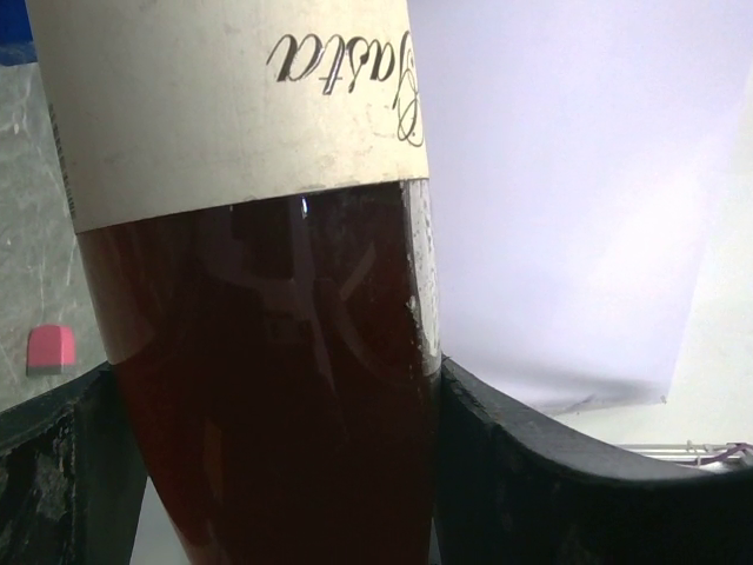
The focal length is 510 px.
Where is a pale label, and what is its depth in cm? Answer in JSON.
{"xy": [228, 102], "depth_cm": 7.1}
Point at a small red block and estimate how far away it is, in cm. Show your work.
Pixel: (52, 338)
Opposite edges: (51, 325), (51, 373)
Span in the image = 373 - 325 = 48 px
Actual span ~ 5.0 cm
Distance = focal length * actual span / span in the image = 510 * 5.0 / 48 = 53.1 cm
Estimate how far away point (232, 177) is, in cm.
7.2
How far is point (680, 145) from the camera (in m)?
0.721
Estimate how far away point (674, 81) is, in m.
0.686
